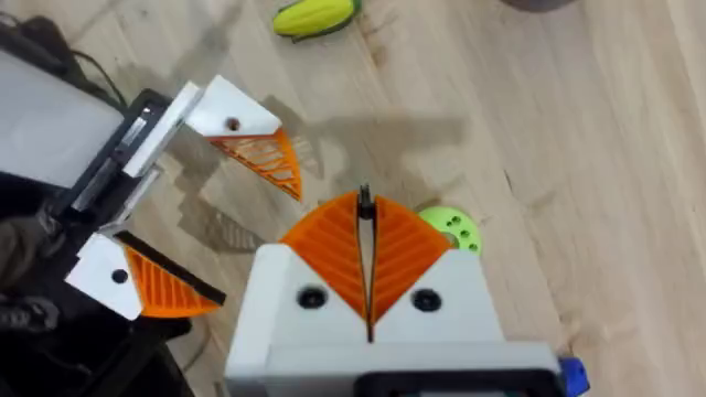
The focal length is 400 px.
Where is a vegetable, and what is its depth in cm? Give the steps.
Pixel: (314, 17)
Edges: (273, 21), (351, 21)
Span in pixels = 351 - 273 = 78 px
Physical span ≈ 8.0 cm
Distance from the camera = focal length * physical span / span in pixels = 400 * 8.0 / 78 = 41.0 cm
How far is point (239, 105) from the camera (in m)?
0.273
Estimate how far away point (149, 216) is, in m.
0.456
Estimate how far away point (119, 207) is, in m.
0.285
